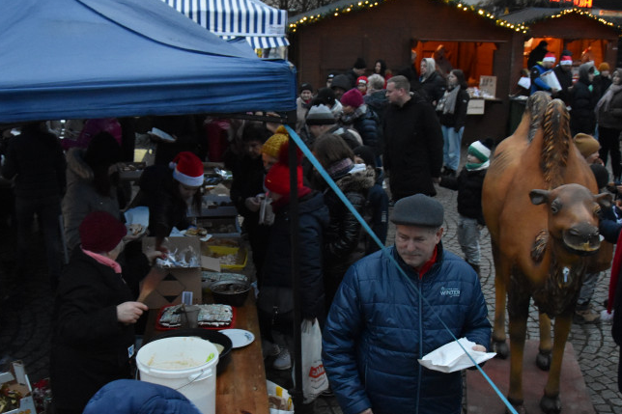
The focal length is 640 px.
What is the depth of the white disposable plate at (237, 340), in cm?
398.8
